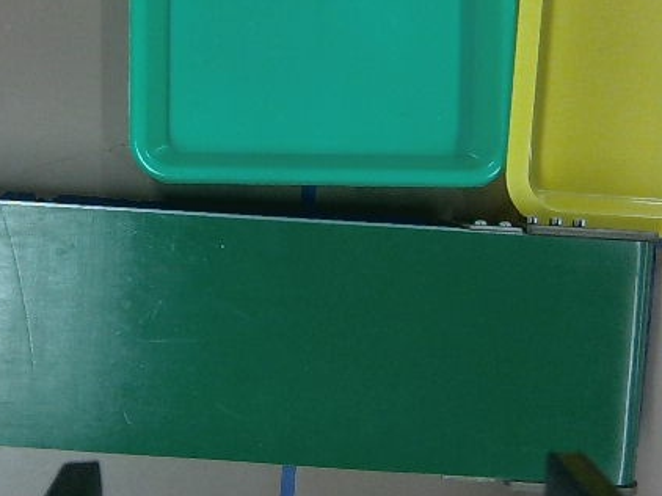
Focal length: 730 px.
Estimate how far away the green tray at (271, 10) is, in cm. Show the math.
Physical size ≈ 24.8 cm
Endpoints: (132, 10), (513, 10)
Apparent size = 513 − 132 = 381 px
Depth = focal length × physical size ÷ apparent size = 730 × 24.8 ÷ 381 = 47.5 cm
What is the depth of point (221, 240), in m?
0.44
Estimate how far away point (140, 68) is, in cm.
48.3
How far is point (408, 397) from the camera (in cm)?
44.3
